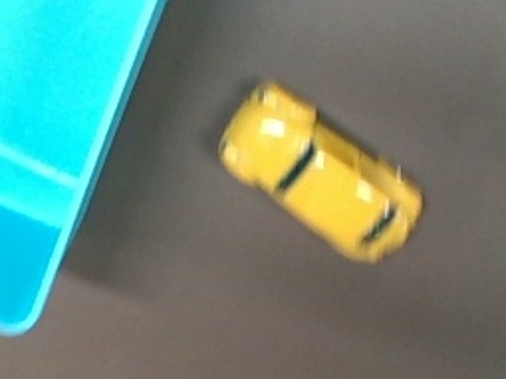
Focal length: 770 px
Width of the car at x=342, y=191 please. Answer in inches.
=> 1.8 inches.
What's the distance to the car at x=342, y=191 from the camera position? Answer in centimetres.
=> 37.0 centimetres.
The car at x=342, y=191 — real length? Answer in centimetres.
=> 10.6 centimetres.
